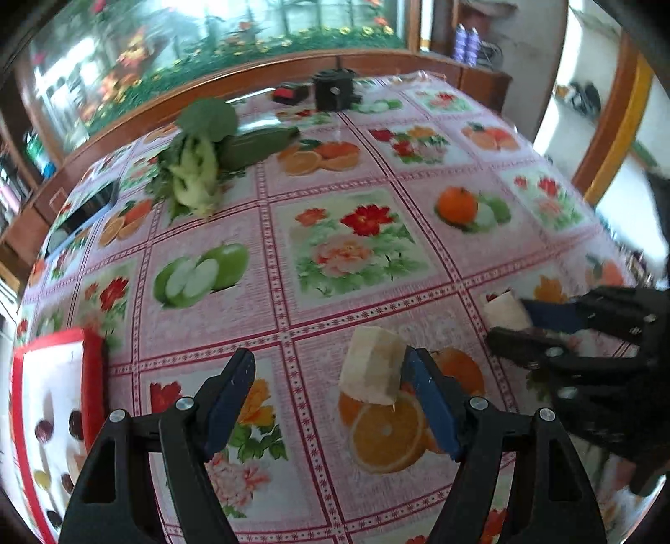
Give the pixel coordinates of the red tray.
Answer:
(94, 377)

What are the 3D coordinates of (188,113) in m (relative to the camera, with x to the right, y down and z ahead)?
(-0.169, -0.200, 0.220)

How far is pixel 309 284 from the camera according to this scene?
0.170 m

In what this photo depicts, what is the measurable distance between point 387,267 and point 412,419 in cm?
10.0

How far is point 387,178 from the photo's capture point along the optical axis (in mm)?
226

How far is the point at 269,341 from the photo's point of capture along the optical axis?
5.94 inches

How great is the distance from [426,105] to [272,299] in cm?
37.1

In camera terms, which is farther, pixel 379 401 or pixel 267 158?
pixel 267 158

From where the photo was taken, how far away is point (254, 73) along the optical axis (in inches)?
29.15

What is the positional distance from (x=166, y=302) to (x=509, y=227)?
296mm

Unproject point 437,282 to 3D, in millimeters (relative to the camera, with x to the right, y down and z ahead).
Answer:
(72, 0, 167)

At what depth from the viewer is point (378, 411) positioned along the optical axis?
128 mm

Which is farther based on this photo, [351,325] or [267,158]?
[267,158]

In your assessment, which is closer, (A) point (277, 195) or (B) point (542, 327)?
(B) point (542, 327)

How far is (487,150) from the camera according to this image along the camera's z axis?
0.249 meters

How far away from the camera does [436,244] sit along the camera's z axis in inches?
7.21

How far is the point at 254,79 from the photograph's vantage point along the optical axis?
0.766 metres

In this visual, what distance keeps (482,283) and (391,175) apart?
131 millimetres
